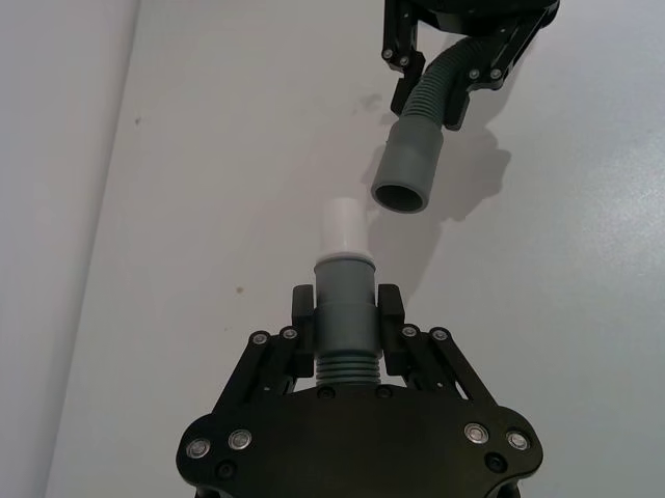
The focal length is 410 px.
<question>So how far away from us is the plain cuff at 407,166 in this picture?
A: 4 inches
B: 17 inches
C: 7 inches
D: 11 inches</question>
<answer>C</answer>
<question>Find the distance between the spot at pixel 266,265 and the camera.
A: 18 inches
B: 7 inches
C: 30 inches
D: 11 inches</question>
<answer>D</answer>
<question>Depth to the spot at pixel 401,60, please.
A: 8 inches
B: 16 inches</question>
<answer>A</answer>
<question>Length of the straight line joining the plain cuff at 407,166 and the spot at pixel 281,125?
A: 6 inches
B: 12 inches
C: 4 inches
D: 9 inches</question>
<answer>D</answer>
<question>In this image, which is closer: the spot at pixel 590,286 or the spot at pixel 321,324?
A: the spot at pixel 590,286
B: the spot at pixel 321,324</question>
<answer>B</answer>
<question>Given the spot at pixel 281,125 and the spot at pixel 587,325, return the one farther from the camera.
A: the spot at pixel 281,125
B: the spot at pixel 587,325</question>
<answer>A</answer>
